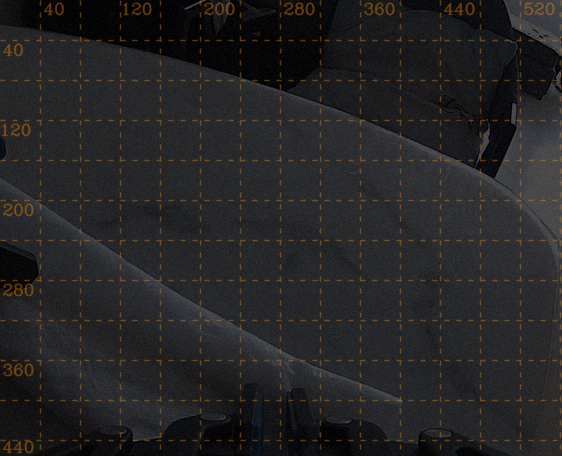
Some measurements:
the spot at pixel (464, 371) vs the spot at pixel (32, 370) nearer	spot at pixel (32, 370)
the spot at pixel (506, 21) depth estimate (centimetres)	76.0
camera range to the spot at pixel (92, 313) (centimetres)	15.6
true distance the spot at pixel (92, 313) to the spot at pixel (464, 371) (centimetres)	16.1
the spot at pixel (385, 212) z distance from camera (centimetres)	26.4
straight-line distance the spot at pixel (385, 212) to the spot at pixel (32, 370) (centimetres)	20.3
